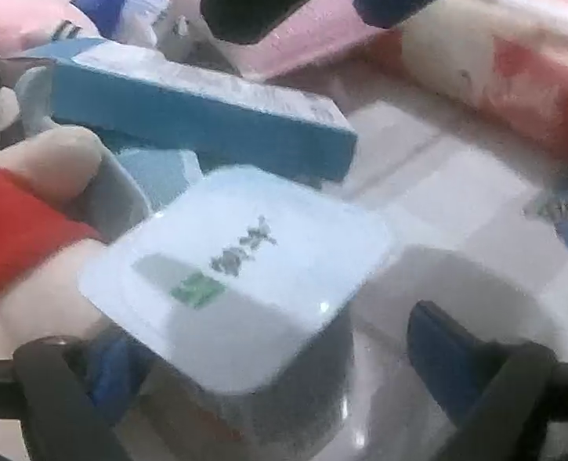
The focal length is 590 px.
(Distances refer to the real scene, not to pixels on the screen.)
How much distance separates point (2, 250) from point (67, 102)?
77 millimetres

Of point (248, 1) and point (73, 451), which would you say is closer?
point (73, 451)

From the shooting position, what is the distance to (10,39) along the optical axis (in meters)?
0.250

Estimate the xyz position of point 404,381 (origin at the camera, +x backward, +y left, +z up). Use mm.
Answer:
(-173, -36, -46)

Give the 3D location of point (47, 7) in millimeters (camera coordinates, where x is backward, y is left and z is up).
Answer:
(-276, 124, 115)

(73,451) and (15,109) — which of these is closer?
(73,451)

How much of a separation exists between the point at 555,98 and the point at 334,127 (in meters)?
0.092

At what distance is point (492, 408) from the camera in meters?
0.080

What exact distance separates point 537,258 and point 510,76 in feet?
0.296

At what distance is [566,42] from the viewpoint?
216 millimetres

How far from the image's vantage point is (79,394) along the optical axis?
8.4cm

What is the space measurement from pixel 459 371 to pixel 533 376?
0.022m

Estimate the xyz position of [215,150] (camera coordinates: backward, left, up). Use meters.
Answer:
(-0.211, 0.025, 0.029)

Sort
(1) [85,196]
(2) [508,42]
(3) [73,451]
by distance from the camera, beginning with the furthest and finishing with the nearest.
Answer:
(2) [508,42] → (1) [85,196] → (3) [73,451]

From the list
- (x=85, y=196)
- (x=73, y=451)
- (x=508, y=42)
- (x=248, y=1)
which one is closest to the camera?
(x=73, y=451)

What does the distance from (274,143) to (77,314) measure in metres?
0.095

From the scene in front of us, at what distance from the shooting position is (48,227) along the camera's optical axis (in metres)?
0.166

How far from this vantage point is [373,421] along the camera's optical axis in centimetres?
16.8

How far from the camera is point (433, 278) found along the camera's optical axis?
194 millimetres

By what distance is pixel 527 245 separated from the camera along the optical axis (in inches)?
7.62

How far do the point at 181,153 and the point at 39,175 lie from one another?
5.1 centimetres

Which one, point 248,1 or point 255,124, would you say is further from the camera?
point 255,124

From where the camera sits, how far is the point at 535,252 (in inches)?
7.45
